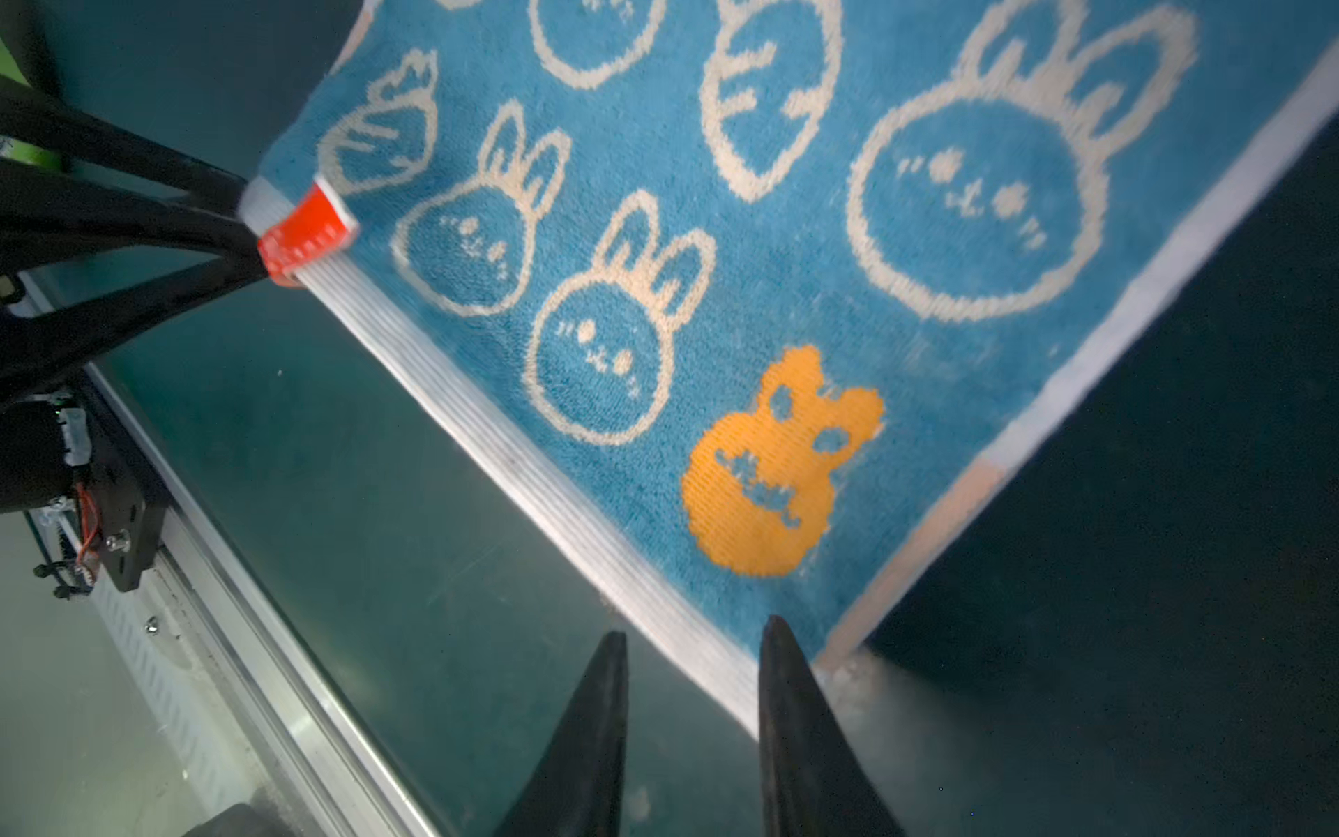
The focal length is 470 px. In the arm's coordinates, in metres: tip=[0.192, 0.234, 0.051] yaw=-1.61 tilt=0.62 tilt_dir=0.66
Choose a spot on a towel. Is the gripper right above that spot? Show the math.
Towel: pixel (724, 253)
Spot straight below the gripper: (714, 600)
Gap right in the picture ~ 0.002 m
Gap up in the picture ~ 0.084 m
Picture right, in the arm's axes = (cos(yaw), sin(yaw)) = (cos(-1.61), sin(-1.61)) = (-0.039, -0.999)
Picture up, in the arm's axes = (-sin(yaw), cos(yaw)) = (0.999, -0.039)
Move = gap right * picture right + gap up * picture up = 0.002 * (-0.039, -0.999) + 0.084 * (0.999, -0.039) = (0.084, -0.005) m
Target = tip + move = (0.192, 0.234) + (0.084, -0.005) = (0.276, 0.229) m
Distance to move = sqrt(0.084**2 + (-0.005)**2) = 0.084 m
Lined up (within 0.02 m)? 0.084 >= 0.02, so no
